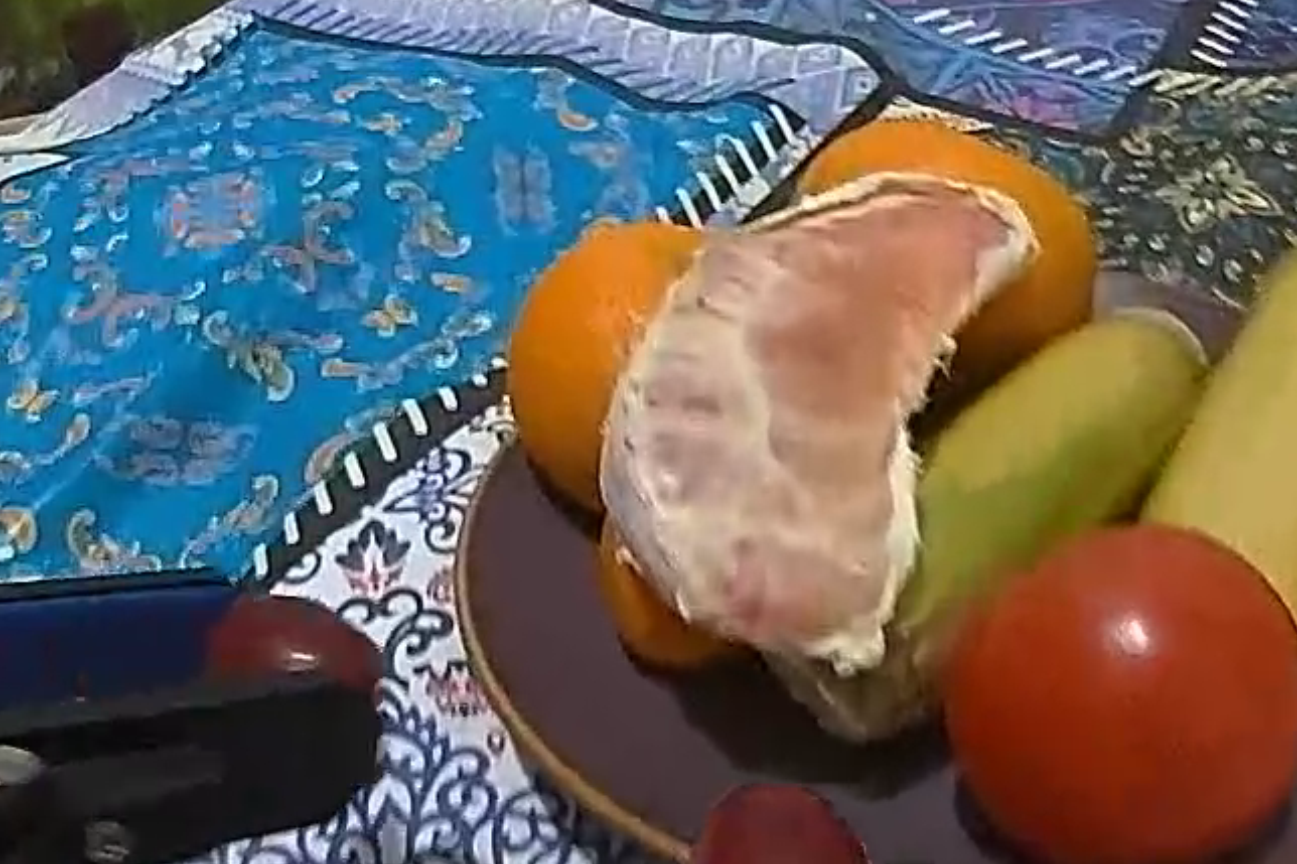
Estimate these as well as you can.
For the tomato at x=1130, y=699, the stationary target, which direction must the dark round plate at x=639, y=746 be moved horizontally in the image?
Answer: Right
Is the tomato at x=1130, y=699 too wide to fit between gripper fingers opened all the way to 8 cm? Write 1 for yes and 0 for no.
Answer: 0
